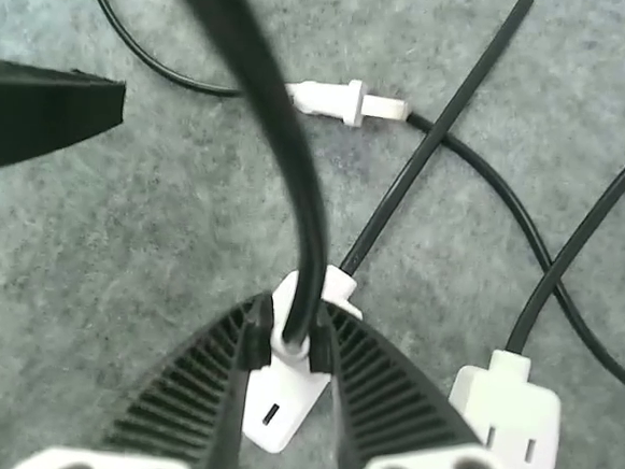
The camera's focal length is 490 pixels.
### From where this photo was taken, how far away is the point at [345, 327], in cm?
Approximately 11.5 centimetres

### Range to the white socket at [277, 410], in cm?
Approximately 16.1 centimetres

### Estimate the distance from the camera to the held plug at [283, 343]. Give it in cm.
Approximately 13.0 centimetres

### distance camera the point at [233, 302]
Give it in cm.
Approximately 16.8 centimetres

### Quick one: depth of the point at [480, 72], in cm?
Approximately 16.8 centimetres

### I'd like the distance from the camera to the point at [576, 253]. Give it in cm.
Approximately 16.2 centimetres

